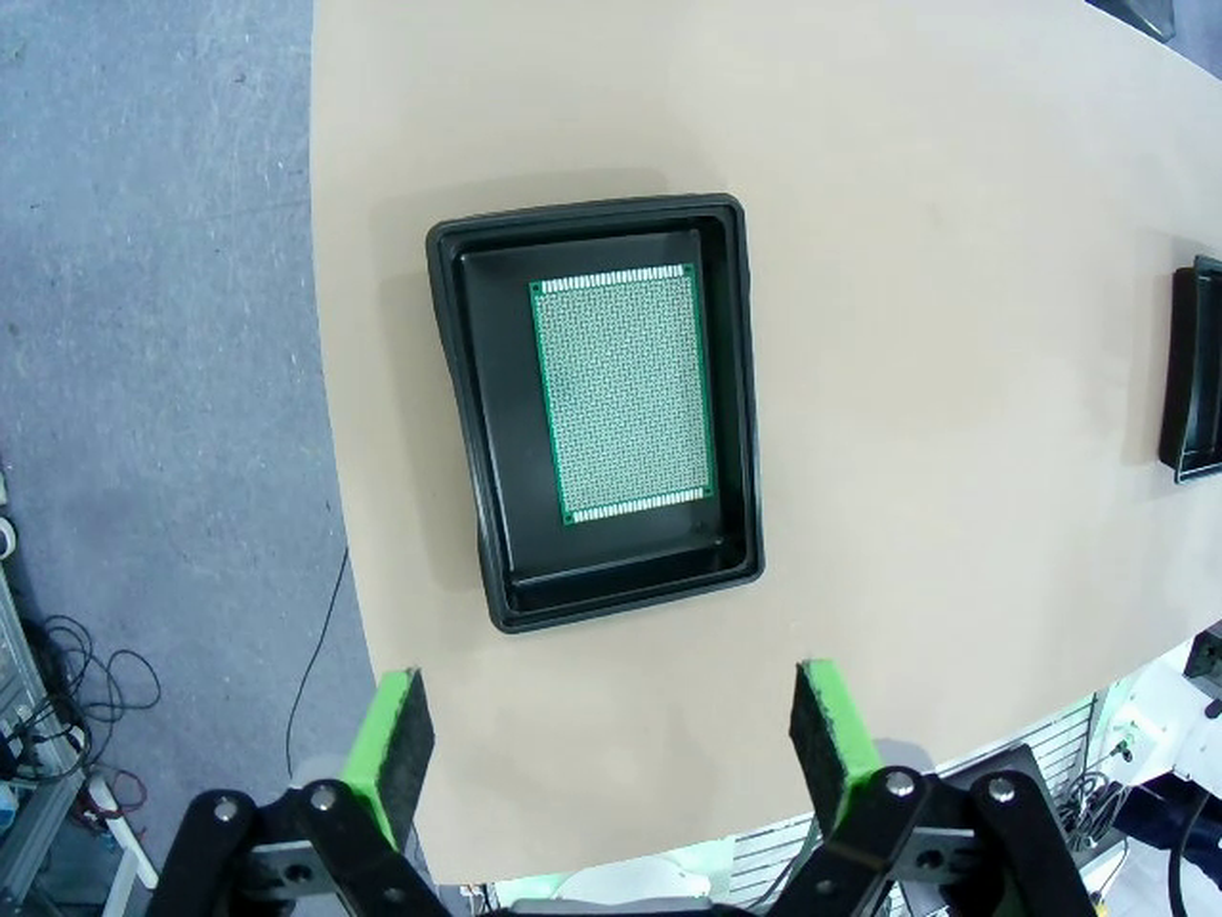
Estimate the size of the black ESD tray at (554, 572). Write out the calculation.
Real span: about 19.0 cm
Opposite edges: (581, 204), (634, 606)
Apparent span = sqrt((634 - 581)^2 + (606 - 204)^2) = 405 px
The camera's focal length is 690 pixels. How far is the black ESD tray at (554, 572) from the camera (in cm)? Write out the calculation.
Depth = focal length * real span / apparent span = 690 * 19.0 / 405 = 32.4 cm
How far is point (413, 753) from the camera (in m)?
0.127
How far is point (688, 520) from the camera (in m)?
0.354
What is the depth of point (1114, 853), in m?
0.873
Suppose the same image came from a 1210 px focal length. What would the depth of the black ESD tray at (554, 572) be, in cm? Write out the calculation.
Depth = focal length * real span / apparent span = 1210 * 19.0 / 405 = 56.8 cm
